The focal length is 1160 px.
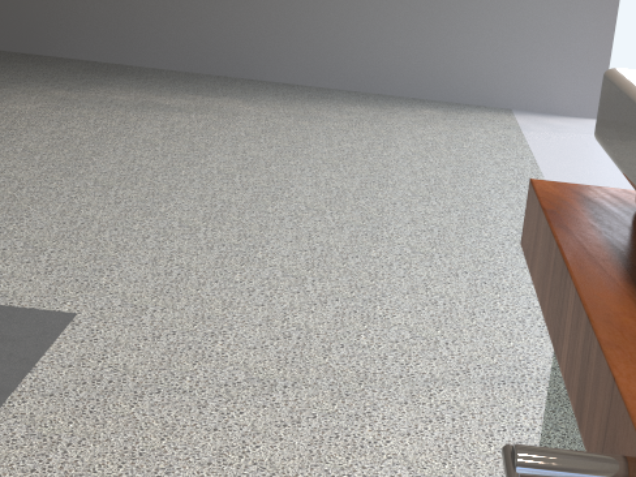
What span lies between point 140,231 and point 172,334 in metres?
0.79

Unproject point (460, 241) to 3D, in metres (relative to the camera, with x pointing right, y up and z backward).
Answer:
(0.45, -0.01, -3.63)

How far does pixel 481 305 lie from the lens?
10.1ft

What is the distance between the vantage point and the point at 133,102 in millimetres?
5301

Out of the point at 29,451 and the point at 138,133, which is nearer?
the point at 29,451

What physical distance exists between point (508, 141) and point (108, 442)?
3.49 meters

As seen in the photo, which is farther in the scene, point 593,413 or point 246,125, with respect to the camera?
point 246,125

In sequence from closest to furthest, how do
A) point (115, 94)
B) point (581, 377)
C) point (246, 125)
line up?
point (581, 377) < point (246, 125) < point (115, 94)

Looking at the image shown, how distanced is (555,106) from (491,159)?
4.77 ft

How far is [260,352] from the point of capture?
103 inches

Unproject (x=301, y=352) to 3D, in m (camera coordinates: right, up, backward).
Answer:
(-0.04, -0.26, -2.65)

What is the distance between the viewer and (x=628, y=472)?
72cm

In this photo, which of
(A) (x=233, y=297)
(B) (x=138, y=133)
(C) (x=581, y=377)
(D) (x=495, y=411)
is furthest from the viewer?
(B) (x=138, y=133)

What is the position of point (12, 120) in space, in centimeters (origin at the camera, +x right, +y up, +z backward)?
(-121, 47, -468)

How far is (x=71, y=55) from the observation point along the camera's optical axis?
6.31m

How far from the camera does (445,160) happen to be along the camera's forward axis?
15.6 ft

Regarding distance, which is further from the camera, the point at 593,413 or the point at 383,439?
the point at 383,439

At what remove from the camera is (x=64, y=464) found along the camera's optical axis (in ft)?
6.78

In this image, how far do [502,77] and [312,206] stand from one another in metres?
2.61

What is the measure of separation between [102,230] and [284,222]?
58 cm

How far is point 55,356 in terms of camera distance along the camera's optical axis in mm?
2506

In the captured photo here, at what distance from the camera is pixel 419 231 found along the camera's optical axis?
12.1 feet

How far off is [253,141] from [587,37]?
2.24 meters
